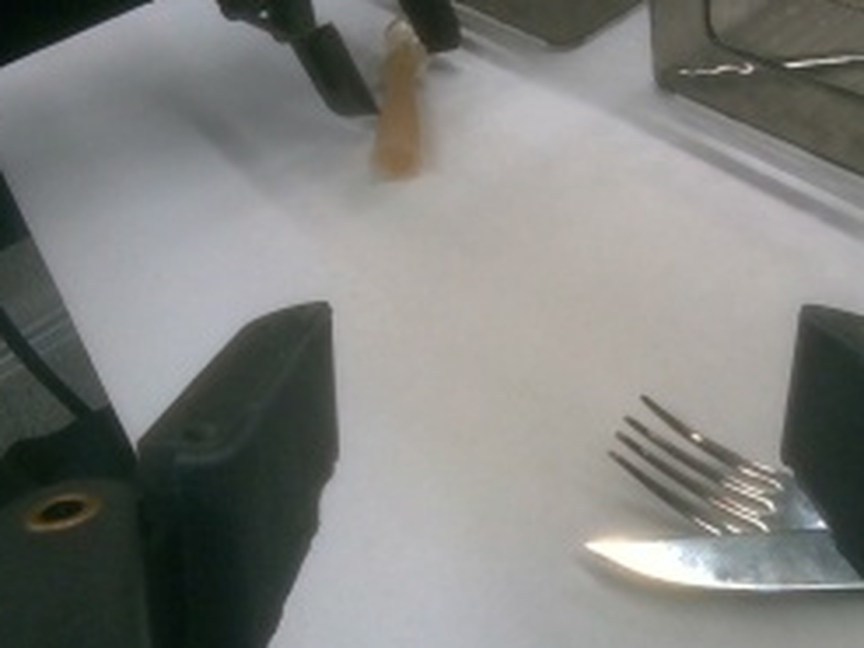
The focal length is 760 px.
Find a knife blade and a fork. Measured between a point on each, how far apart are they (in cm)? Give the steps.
Knife blade: at (767, 562), depth ≈ 17.8 cm
Fork: at (736, 495), depth ≈ 19.5 cm
Difference across the image ≈ 1.2 cm
Depth difference = 19.5 - 17.8 = 1.7 cm
Straight-line distance = sqrt(difference across the image^2 + depth difference^2) = sqrt(1.2^2 + 1.7^2) = 2.1 cm
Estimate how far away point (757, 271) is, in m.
0.24
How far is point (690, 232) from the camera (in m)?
0.26
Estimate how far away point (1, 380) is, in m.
1.19
